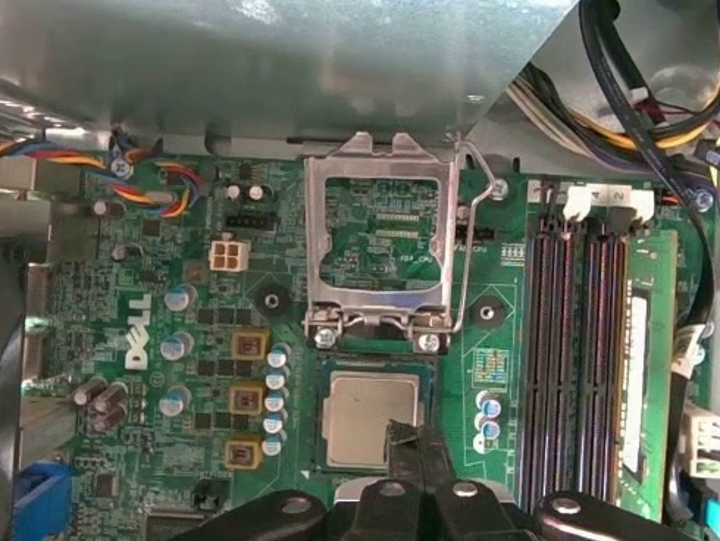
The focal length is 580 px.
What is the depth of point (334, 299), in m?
0.199
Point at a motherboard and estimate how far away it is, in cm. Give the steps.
Position in the image: (188, 368)
Edges: (41, 369), (676, 316)
Size in the image = sqrt((676 - 41)**2 + (369 - 316)**2) = 637 px
Physical size ~ 21.1 cm
Depth = focal length * physical size / size in the image = 580 * 21.1 / 637 = 19.2 cm
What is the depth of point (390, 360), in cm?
20.1
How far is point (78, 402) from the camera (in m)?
0.193
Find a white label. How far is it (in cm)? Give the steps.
Position in the image: (137, 356)
Edges: (135, 370), (140, 299)
Size in the image = sqrt((140 - 135)**2 + (370 - 299)**2) = 71 px
Physical size ~ 2.5 cm
Depth = focal length * physical size / size in the image = 580 * 2.5 / 71 = 20.4 cm
